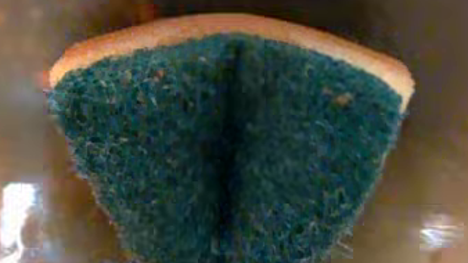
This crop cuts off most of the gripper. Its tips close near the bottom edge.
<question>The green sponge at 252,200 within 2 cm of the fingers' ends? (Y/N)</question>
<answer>N</answer>
